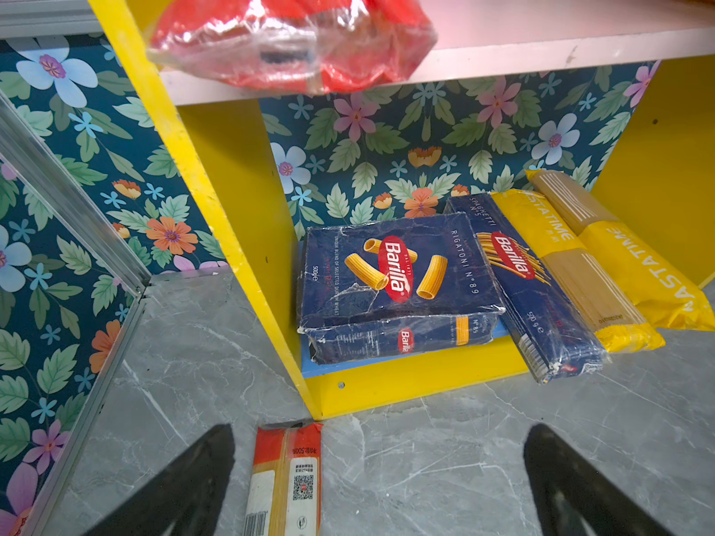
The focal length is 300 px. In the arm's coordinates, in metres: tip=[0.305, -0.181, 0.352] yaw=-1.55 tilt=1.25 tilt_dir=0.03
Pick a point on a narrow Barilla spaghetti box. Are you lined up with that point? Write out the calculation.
Narrow Barilla spaghetti box: at (527, 288)
Spot straight below the gripper: below the image
Error right in the image ≈ 0.161 m
Error up in the image ≈ 0.186 m
Image right, in the arm's axes = (cos(yaw), sin(yaw)) = (cos(-1.55), sin(-1.55)) = (0.021, -1.000)
Image up, in the arm's axes = (-sin(yaw), cos(yaw)) = (1.000, 0.021)
Move = error right × image right + error up × image up = 0.161 × (0.021, -1.000) + 0.186 × (1.000, 0.021) = (0.189, -0.157) m
Goal = tip + move = (0.305, -0.181) + (0.189, -0.157) = (0.494, -0.338) m
Distance to move = √(0.189² + (-0.157)²) = 0.246 m
Lined up (within 0.02 m)? 0.246 ≥ 0.02, so no
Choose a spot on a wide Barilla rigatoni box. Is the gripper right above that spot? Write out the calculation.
Wide Barilla rigatoni box: at (397, 278)
Spot straight below the gripper: below the image
Error right in the image ≈ 0.018 m
Error up in the image ≈ 0.186 m
Image right, in the arm's axes = (cos(yaw), sin(yaw)) = (cos(-1.55), sin(-1.55)) = (0.021, -1.000)
Image up, in the arm's axes = (-sin(yaw), cos(yaw)) = (1.000, 0.021)
Move = error right × image right + error up × image up = 0.018 × (0.021, -1.000) + 0.186 × (1.000, 0.021) = (0.186, -0.014) m
Goal = tip + move = (0.305, -0.181) + (0.186, -0.014) = (0.491, -0.195) m
Distance to move = √(0.186² + (-0.014)²) = 0.187 m
Lined up (within 0.02 m)? 0.187 ≥ 0.02, so no
